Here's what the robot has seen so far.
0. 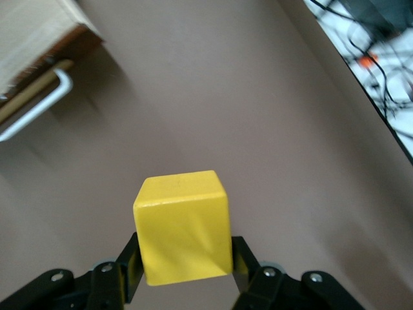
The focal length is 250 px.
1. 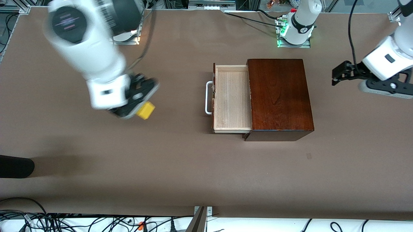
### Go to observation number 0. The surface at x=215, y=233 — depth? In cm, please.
13 centimetres

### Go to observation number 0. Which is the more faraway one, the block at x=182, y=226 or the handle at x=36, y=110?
The handle

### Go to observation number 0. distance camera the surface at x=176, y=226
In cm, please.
13 centimetres

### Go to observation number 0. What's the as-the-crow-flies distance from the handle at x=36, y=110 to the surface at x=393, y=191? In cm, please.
73 centimetres

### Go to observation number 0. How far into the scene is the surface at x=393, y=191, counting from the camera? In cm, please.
56 centimetres

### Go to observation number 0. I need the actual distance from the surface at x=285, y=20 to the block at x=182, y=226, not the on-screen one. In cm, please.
54 centimetres

